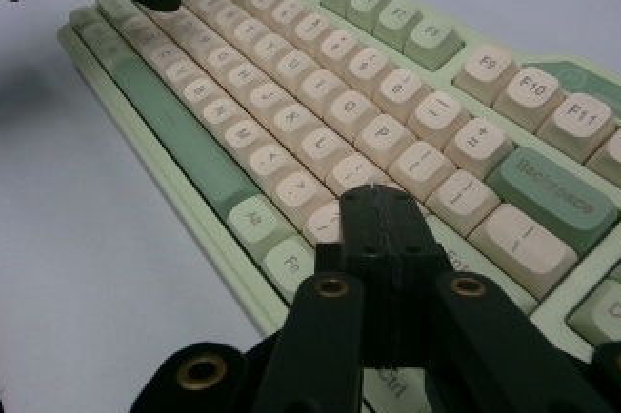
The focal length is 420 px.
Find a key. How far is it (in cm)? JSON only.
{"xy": [513, 238], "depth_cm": 12.4}
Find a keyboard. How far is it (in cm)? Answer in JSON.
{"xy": [301, 90], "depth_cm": 17.5}
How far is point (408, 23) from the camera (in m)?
0.173
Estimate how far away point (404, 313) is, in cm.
7.7
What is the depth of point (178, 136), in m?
0.177
